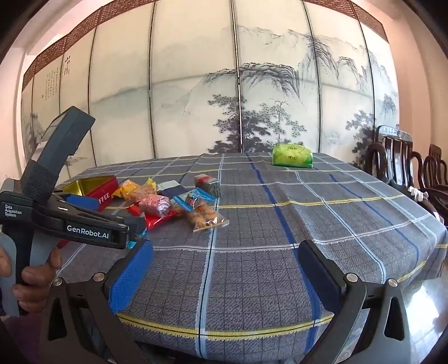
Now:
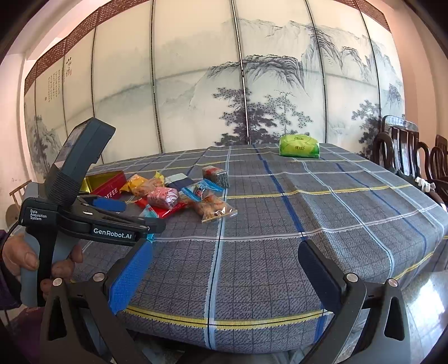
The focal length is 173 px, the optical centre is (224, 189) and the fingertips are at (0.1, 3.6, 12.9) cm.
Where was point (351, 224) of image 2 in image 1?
[343, 235]
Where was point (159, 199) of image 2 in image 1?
[151, 207]
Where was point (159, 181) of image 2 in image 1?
[151, 188]
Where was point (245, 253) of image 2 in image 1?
[236, 264]
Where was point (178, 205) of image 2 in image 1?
[169, 213]
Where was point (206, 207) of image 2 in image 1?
[198, 217]
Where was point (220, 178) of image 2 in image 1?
[212, 187]
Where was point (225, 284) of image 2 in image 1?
[216, 295]
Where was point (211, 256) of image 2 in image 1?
[203, 266]
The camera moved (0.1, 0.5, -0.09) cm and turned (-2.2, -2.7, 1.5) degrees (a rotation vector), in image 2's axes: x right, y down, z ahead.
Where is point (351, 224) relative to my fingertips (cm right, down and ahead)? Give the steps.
Match in image 1: (343, 235)
Lens distortion: too large to triangulate
Depth by eye ≈ 19.5 cm
Right of the camera ≈ 18.3 cm
Down from the camera ≈ 4.9 cm
From the fingertips = (right, down, depth) - fingertips = (18.3, 4.9, 19.5) - (0.1, 3.6, 12.9) = (18.2, 1.3, 6.6) cm
Between the fingers? no
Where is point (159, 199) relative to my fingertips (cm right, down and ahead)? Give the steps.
Match in image 1: (151, 207)
Lens distortion: small
Corrected for the turn = (151, 207) rotated by (2.2, 2.7, -1.5) degrees = (161, 202)
Parallax in y = 202 - 199 = 3 px, too small to triangulate
Depth by eye ≈ 25.7 cm
Right of the camera ≈ -10.1 cm
Down from the camera ≈ 1.5 cm
From the fingertips = (right, down, depth) - fingertips = (-10.1, 1.5, 25.7) - (0.1, 3.6, 12.9) = (-10.2, -2.1, 12.8) cm
Between the fingers? no
